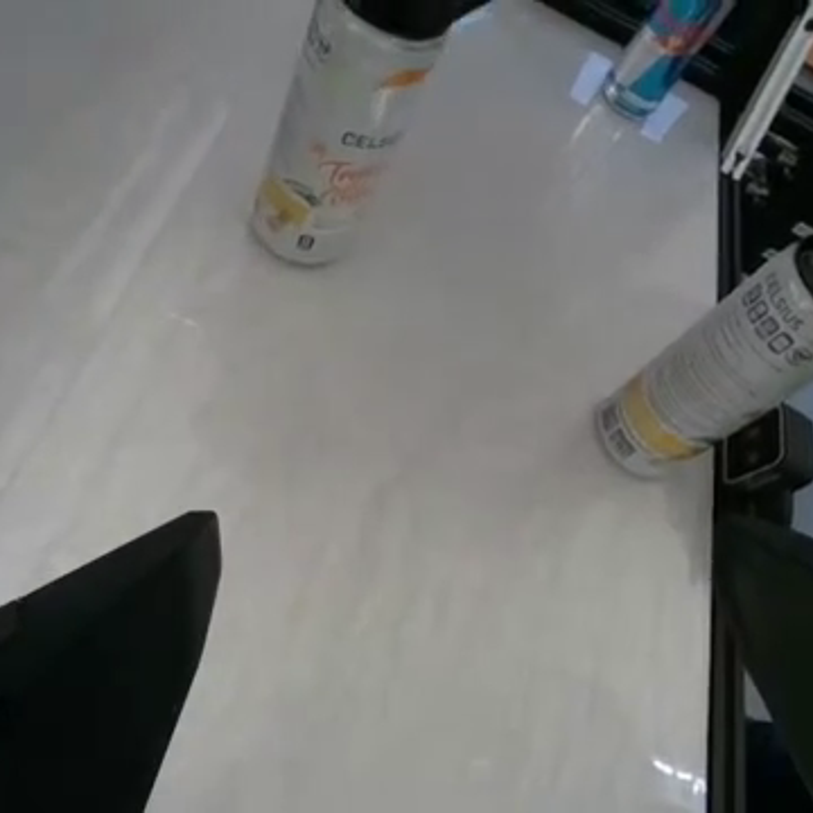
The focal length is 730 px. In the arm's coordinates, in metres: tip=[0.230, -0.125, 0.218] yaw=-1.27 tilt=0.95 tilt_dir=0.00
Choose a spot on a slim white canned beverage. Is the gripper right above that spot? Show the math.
Slim white canned beverage: at (324, 145)
Going straight down, the gripper lands at: (202, 733)
Gap right in the image: about 0.007 m
Gap up in the image: about 0.247 m
Image right, in the arm's axes = (cos(yaw), sin(yaw)) = (cos(-1.27), sin(-1.27)) = (0.296, -0.955)
Image up, in the arm's axes = (-sin(yaw), cos(yaw)) = (0.955, 0.296)
Move = gap right * image right + gap up * image up = 0.007 * (0.296, -0.955) + 0.247 * (0.955, 0.296) = (0.238, 0.066) m
Goal = tip + move = (0.230, -0.125) + (0.238, 0.066) = (0.468, -0.059) m
Length of the move = sqrt(0.238^2 + 0.066^2) = 0.247 m
Lined up (within 0.02 m)? 0.247 >= 0.02, so no
